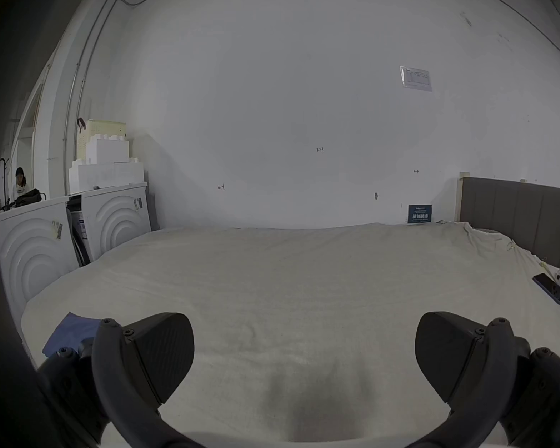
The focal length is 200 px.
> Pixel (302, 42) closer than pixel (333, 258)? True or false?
False
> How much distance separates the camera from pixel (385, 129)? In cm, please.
101 centimeters
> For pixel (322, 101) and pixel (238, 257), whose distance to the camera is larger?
Pixel (322, 101)
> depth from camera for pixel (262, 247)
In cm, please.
88 centimeters
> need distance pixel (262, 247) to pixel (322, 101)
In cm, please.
90 centimeters
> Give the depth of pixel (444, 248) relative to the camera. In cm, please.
63 centimeters
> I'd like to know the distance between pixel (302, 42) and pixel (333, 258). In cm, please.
132 centimeters
